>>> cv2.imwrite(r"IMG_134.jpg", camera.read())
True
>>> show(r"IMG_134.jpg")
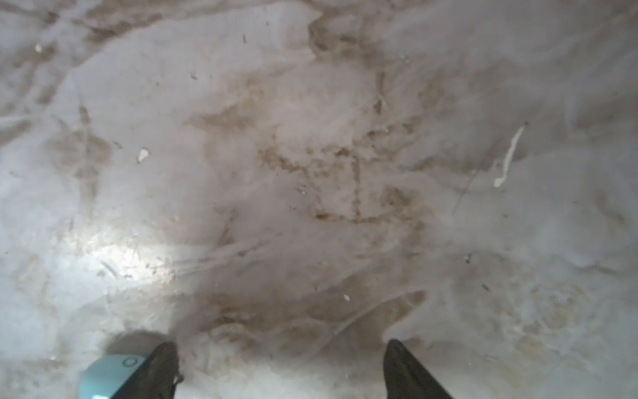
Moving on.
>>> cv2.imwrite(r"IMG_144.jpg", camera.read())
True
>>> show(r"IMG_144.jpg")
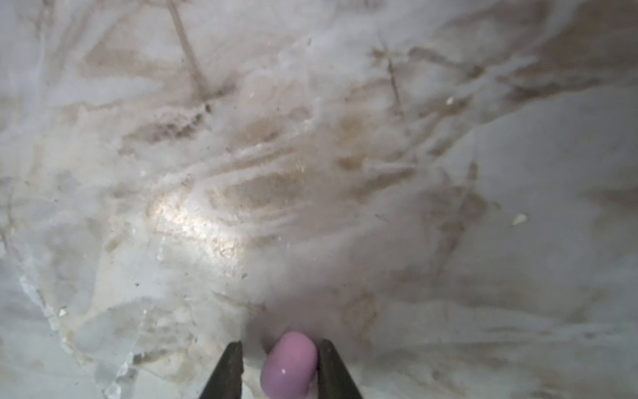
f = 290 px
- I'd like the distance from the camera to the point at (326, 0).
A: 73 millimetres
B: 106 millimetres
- A
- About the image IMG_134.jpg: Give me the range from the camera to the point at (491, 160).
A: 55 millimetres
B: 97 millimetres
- B
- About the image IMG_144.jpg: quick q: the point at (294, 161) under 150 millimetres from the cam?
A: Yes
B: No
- A
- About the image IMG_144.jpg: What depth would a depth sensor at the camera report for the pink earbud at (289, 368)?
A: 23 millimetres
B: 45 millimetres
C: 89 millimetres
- C
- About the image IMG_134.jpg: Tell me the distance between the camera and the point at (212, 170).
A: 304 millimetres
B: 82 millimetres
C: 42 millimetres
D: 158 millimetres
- B
